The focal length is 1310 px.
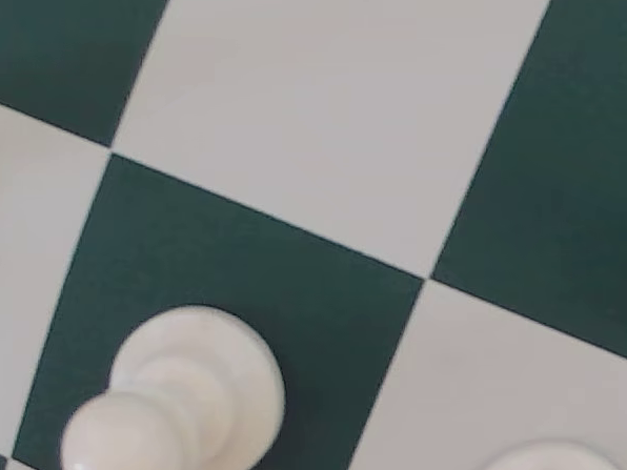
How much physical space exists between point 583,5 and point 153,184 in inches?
1.88

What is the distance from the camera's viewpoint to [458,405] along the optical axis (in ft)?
0.432

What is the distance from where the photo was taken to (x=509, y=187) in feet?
0.423

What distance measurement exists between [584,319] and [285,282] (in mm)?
31

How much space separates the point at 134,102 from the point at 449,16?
3.4 centimetres

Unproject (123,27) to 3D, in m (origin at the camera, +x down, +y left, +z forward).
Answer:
(-0.022, 0.021, 0.134)

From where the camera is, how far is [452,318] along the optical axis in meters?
0.131

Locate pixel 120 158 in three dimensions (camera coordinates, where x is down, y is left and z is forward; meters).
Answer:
(-0.008, 0.021, 0.135)

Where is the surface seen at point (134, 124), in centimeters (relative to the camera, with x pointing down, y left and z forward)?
(-1.2, 1.9, 13.5)

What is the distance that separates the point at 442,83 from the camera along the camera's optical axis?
0.424 feet

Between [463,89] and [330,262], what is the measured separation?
0.072 ft

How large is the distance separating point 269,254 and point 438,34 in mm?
28

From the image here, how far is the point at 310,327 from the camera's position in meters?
0.134

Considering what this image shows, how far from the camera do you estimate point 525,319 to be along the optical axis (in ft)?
0.426

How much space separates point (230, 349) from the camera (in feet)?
0.428

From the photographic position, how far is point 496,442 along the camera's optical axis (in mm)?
131

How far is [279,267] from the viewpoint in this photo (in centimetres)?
13.3
